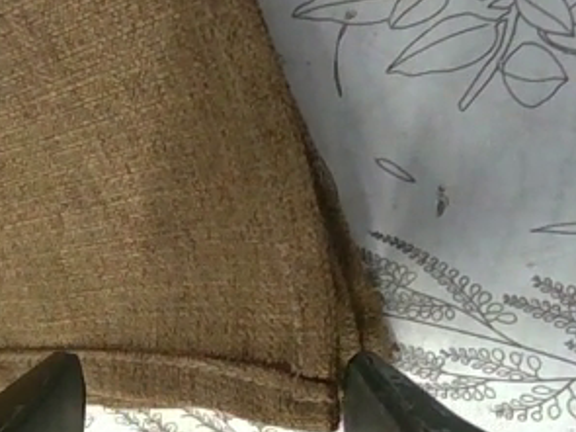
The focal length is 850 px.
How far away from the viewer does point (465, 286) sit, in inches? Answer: 6.0 inches.
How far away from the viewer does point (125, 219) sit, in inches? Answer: 6.7 inches.
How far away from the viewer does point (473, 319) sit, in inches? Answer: 6.1 inches.
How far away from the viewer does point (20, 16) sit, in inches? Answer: 6.0 inches.
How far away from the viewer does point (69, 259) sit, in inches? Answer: 7.2 inches.
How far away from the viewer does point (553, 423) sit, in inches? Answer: 6.3 inches.
